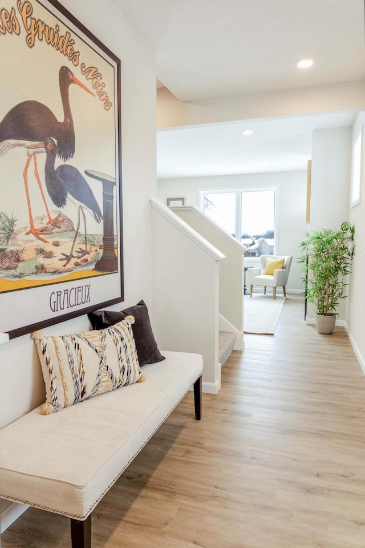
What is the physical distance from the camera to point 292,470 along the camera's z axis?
76.9 inches

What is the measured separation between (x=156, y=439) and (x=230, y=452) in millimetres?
448

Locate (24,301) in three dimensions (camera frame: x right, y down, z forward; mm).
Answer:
(-682, 119, 1616)

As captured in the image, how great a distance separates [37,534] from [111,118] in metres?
2.14

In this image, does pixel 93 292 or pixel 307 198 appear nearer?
pixel 93 292

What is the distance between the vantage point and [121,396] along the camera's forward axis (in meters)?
1.81

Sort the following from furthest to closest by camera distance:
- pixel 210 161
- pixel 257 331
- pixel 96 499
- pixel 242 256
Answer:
pixel 210 161
pixel 257 331
pixel 242 256
pixel 96 499

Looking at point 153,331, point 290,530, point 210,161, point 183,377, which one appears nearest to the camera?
point 290,530

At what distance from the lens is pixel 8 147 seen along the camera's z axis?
4.85 ft

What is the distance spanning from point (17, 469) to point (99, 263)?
1169mm

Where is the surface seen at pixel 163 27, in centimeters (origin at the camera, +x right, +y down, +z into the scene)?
(-13, -171, 261)

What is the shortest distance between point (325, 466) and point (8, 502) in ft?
5.06

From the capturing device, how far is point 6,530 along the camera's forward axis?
60.8 inches

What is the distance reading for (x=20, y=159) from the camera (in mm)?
1550

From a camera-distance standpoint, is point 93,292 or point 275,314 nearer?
point 93,292

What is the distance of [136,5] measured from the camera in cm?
235

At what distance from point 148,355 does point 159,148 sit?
442 centimetres

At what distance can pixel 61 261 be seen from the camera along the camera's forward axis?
1846 mm

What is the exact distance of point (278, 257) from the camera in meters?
7.67

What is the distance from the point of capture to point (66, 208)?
1.86 metres

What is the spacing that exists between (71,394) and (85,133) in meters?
1.34

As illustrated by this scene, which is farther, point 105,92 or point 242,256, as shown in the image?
point 242,256

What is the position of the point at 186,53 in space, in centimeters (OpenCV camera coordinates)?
(3, -175, 299)
